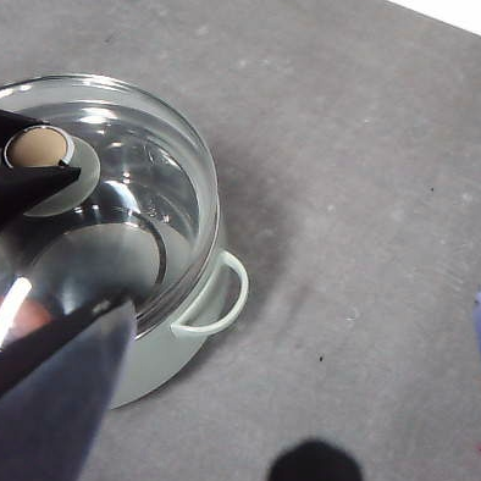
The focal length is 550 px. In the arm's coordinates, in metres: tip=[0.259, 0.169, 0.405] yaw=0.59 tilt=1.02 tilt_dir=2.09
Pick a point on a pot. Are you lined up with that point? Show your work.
Pot: pixel (169, 360)
Spot straight below the gripper: below the image
Offset right in the image ≈ -0.068 m
Offset up in the image ≈ 0.095 m
Image right, in the arm's axes = (cos(yaw), sin(yaw)) = (cos(0.59), sin(0.59)) = (0.831, 0.556)
Image up, in the arm's axes = (-sin(yaw), cos(yaw)) = (-0.556, 0.831)
Move = offset right · image right + offset up · image up = -0.068 · (0.831, 0.556) + 0.095 · (-0.556, 0.831) = (-0.109, 0.041) m
New position = tip + move = (0.259, 0.169) + (-0.109, 0.041) = (0.150, 0.210) m
Length of the move = √((-0.109)² + 0.041²) = 0.116 m
Lined up (within 0.02 m)? 0.116 ≥ 0.02, so no
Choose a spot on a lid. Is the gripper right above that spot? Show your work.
Lid: pixel (139, 183)
Spot straight below the gripper: below the image
Offset right in the image ≈ -0.120 m
Offset up in the image ≈ 0.260 m
Image right, in the arm's axes = (cos(yaw), sin(yaw)) = (cos(0.59), sin(0.59)) = (0.831, 0.556)
Image up, in the arm's axes = (-sin(yaw), cos(yaw)) = (-0.556, 0.831)
Move = offset right · image right + offset up · image up = -0.120 · (0.831, 0.556) + 0.260 · (-0.556, 0.831) = (-0.244, 0.149) m
New position = tip + move = (0.259, 0.169) + (-0.244, 0.149) = (0.015, 0.318) m
Length of the move = √((-0.244)² + 0.149²) = 0.286 m
Lined up (within 0.02 m)? 0.286 ≥ 0.02, so no
